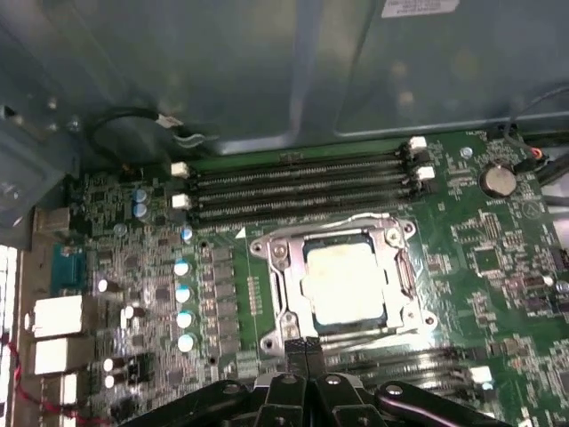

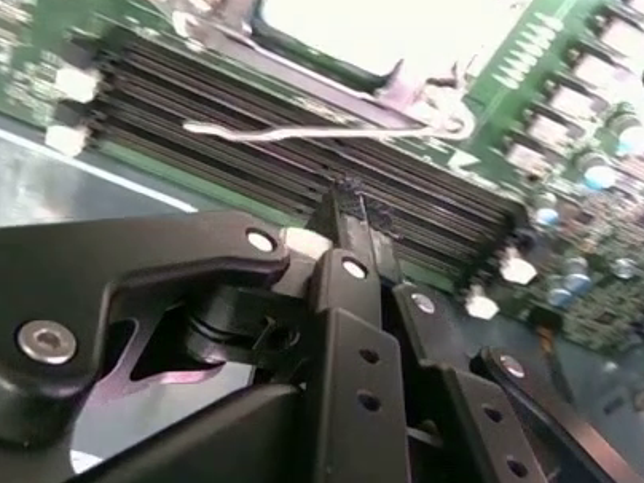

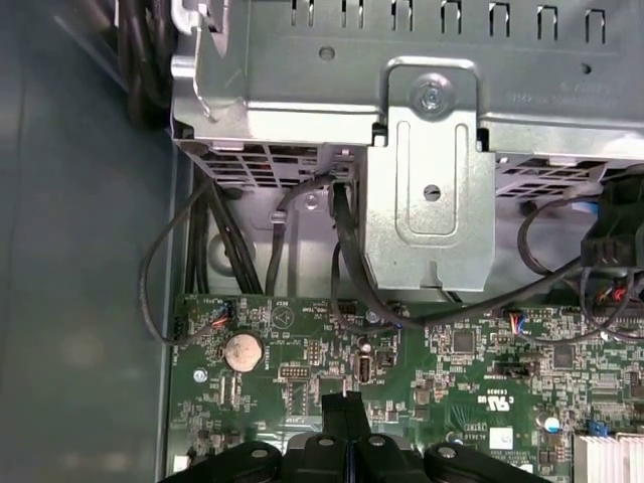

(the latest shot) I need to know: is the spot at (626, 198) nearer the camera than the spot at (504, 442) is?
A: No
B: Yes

B

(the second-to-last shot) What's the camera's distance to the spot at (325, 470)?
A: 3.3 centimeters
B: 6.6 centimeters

B

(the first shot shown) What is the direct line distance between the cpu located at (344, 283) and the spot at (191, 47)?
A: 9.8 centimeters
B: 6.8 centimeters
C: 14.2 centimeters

C

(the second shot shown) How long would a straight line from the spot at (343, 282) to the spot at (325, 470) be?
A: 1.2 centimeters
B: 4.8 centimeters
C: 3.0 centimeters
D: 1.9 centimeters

B

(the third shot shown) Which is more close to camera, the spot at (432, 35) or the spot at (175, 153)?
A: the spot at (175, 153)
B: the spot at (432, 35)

B

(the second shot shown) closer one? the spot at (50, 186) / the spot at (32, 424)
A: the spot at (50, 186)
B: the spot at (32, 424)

B

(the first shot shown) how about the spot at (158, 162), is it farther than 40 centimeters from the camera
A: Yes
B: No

B

